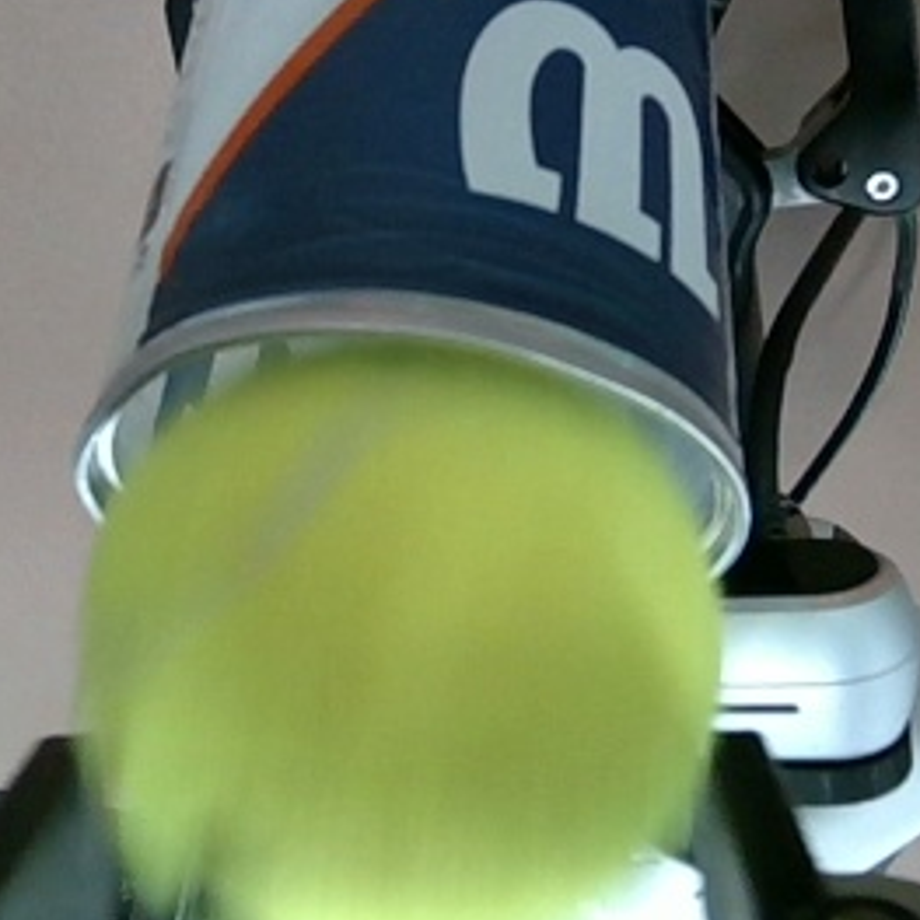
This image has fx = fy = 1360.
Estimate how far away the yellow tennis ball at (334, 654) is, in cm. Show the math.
True span ≈ 5.7 cm
Endpoints: (85, 654), (718, 654)
Span in the image = 718 - 85 = 633 px
Depth = focal length * true span / span in the image = 1360 * 5.7 / 633 = 12.2 cm
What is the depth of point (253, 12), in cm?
15.8
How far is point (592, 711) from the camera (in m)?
0.116
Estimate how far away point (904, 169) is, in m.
0.250
